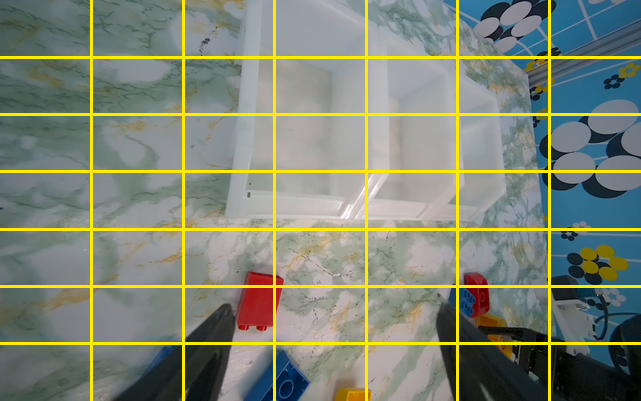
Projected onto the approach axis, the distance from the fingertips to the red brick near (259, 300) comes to 0.07 meters.
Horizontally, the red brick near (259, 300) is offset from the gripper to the left.
